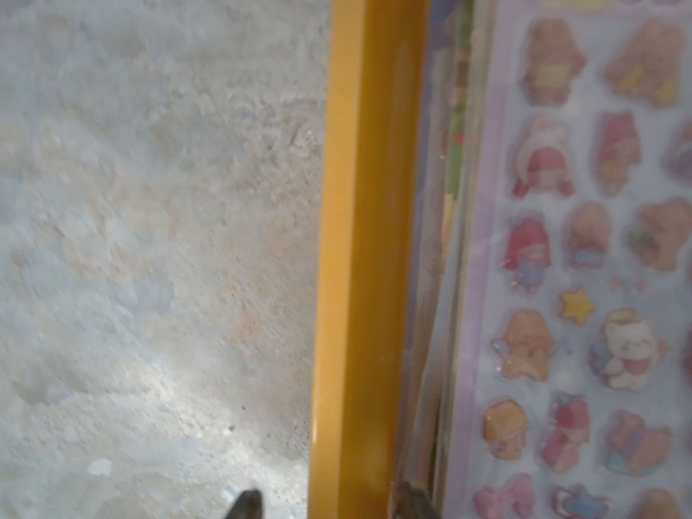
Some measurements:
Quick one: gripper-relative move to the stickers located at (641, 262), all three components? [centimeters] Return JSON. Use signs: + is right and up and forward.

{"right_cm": 8.5, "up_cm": 5.0, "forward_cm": 3.1}

